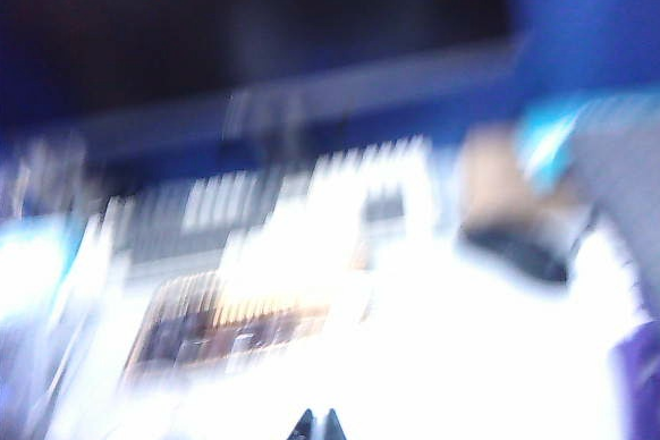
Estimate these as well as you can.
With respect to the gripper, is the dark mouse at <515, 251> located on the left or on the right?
Right.

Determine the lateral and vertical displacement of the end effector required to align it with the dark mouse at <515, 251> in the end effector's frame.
141 millimetres to the right, 203 millimetres down.

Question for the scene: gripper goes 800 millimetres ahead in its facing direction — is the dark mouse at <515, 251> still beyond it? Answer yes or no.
No.

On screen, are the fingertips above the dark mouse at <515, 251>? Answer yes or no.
No.

